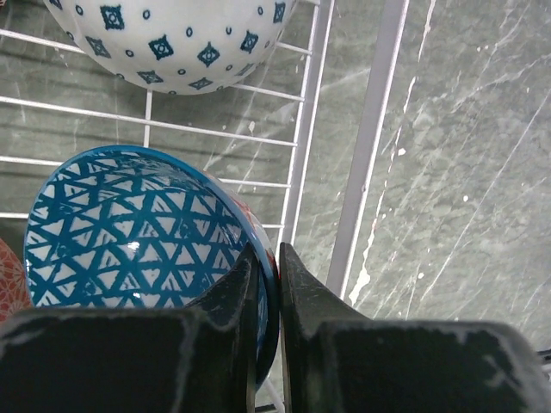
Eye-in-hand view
L/R offset from the fingertips to the blue bowl at (133, 228): left: 7.6 centimeters
the diamond-patterned bowl at (170, 46) forward distance from tips along the gripper's pointing direction: 4.9 centimeters
gripper lateral delta to the diamond-patterned bowl at (170, 46): left: 4.2 centimeters
forward distance from the fingertips along the gripper's pointing direction to the blue bowl at (133, 228): 2.2 centimeters
